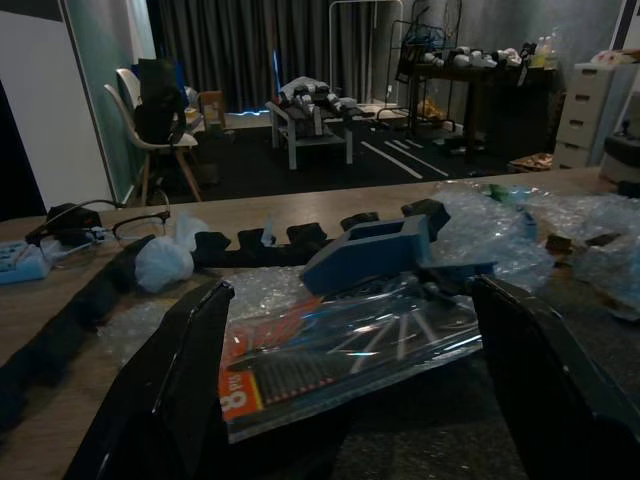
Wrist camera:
| the point at (x=592, y=378) compared to the point at (x=39, y=341), nearer | The point at (x=592, y=378) |
| the point at (x=58, y=369) compared to the point at (x=167, y=330), nearer | The point at (x=167, y=330) |
| relative depth the point at (x=188, y=261) wrt the point at (x=352, y=316) | 14.6 cm |
| the point at (x=153, y=231) camera range | 47.6 cm |
| 3D dist the point at (x=58, y=369) to the point at (x=188, y=261) | 12.7 cm |
